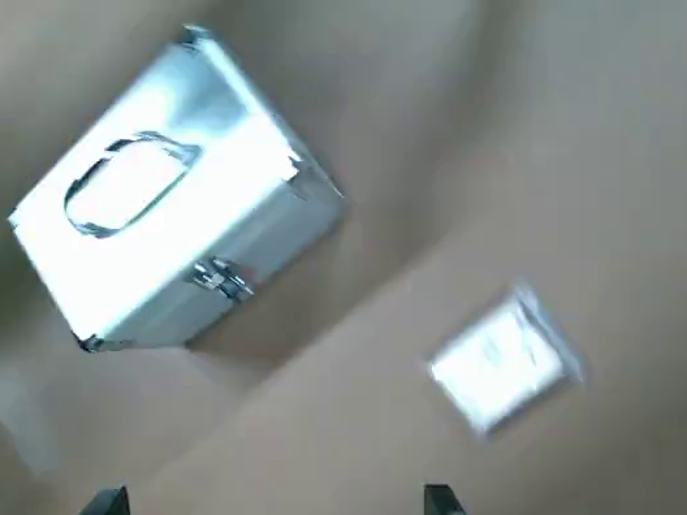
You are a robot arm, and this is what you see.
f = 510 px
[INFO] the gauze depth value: 45.9 centimeters
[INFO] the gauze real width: 11.6 centimeters
